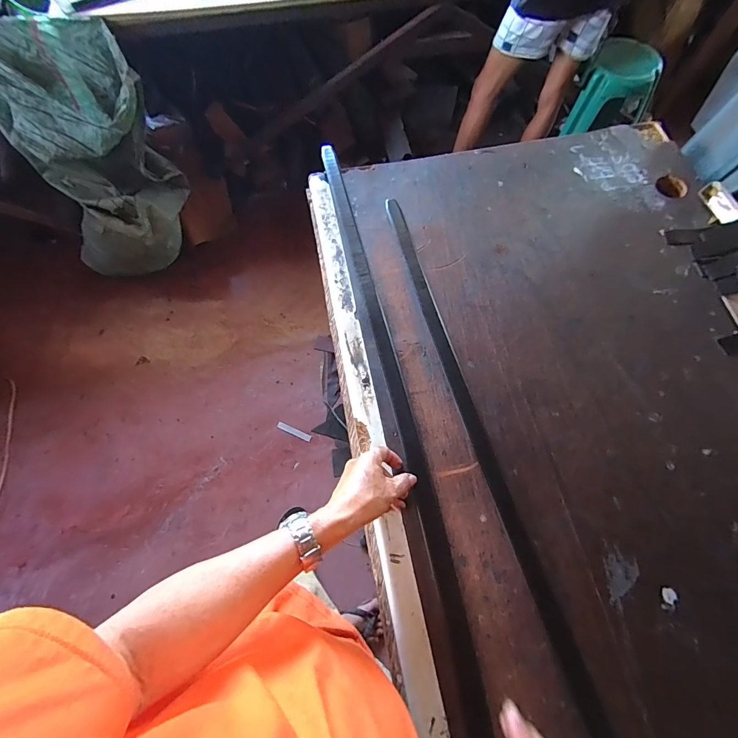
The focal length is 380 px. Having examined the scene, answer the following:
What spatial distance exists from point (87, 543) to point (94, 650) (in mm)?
1257

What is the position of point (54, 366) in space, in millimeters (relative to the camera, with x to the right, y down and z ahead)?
(-1255, -10, 1507)

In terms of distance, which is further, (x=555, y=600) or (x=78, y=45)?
(x=78, y=45)

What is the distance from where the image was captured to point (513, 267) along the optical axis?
2.268 feet

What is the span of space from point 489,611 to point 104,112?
1852mm

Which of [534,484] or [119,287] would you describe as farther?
[119,287]

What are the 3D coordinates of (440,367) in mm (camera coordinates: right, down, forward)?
(117, -3, 614)

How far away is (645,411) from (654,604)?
0.858 feet

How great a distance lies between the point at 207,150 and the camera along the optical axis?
1649 millimetres

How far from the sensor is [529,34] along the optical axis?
4.060 ft

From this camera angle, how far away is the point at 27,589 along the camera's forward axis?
3.912 ft

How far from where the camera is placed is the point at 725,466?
54.4 centimetres

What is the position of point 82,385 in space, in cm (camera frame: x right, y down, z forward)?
(-112.5, 6.6, 148.3)

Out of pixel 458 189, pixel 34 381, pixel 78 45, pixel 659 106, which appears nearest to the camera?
pixel 458 189

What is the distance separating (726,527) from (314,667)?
1.878ft

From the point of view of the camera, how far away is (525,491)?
538 millimetres

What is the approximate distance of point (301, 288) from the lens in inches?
66.87

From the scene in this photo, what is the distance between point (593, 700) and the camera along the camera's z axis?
17.49 inches

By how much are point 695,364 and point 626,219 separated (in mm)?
306

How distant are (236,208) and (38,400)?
1143mm

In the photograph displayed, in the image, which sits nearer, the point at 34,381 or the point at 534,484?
the point at 534,484

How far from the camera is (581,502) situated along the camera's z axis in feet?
1.742

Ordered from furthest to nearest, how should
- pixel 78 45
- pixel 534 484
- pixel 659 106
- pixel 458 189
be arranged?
pixel 659 106 → pixel 78 45 → pixel 458 189 → pixel 534 484
